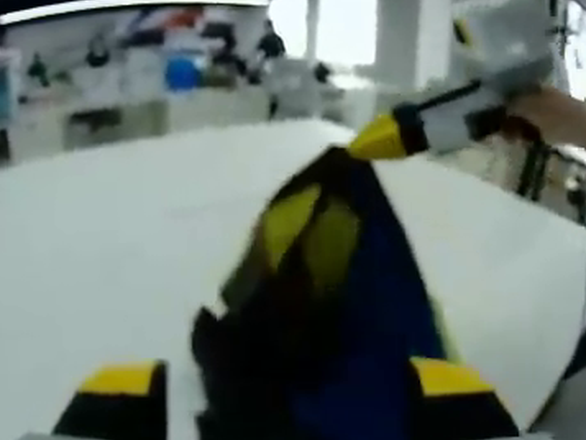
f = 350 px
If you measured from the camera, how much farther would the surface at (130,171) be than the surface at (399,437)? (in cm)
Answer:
56.0
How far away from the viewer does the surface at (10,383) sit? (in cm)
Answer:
24.0
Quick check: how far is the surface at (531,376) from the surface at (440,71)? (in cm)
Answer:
474.5
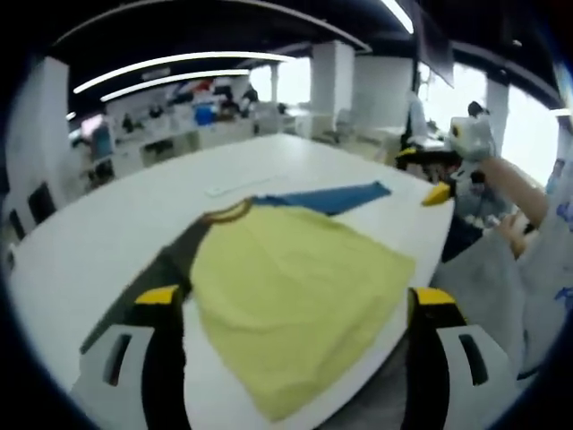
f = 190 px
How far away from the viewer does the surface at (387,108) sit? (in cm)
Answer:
383.3
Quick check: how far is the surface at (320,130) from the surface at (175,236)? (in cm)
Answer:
382.7
